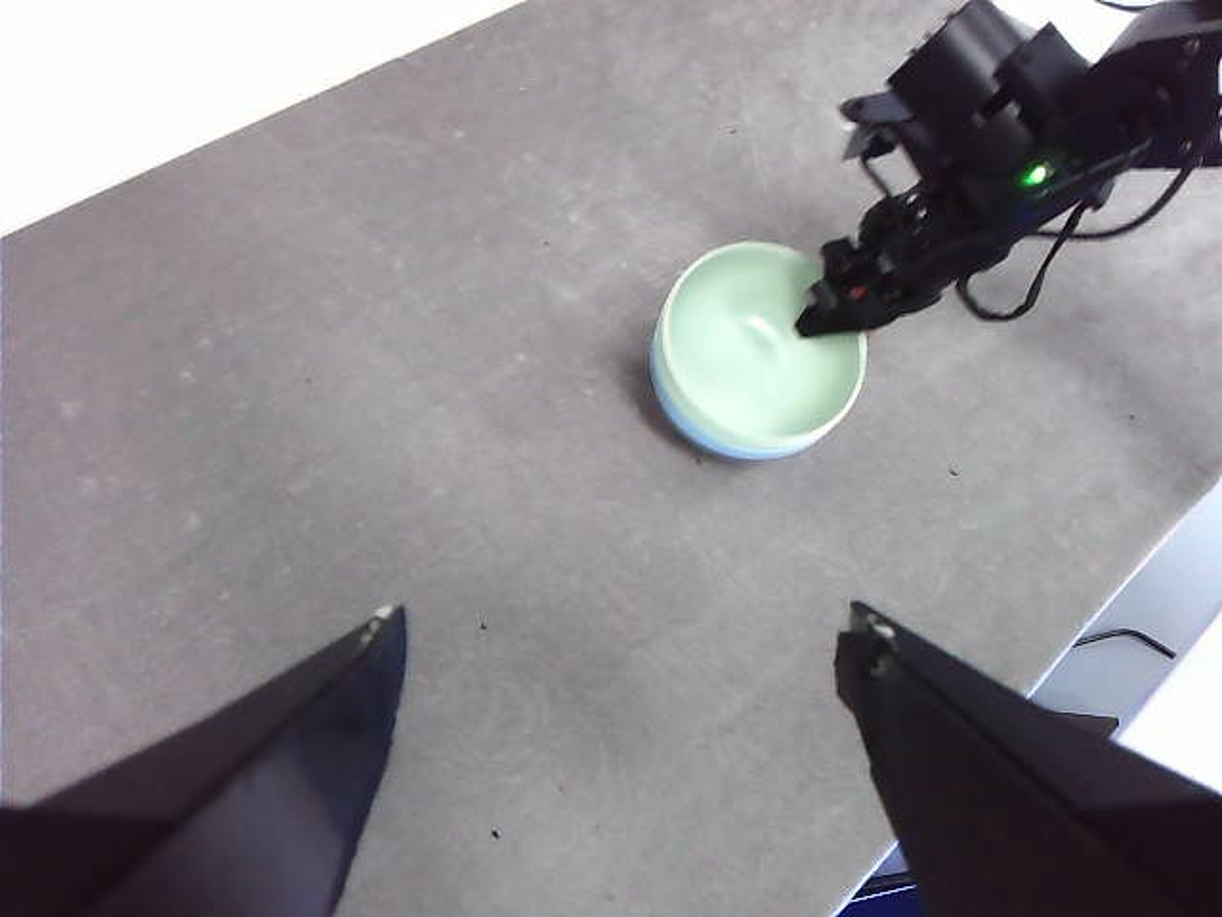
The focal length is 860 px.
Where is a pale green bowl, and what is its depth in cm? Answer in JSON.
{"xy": [753, 390], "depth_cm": 61.6}
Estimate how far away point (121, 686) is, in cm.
52.8
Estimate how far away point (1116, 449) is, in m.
0.655
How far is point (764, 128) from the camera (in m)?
0.844
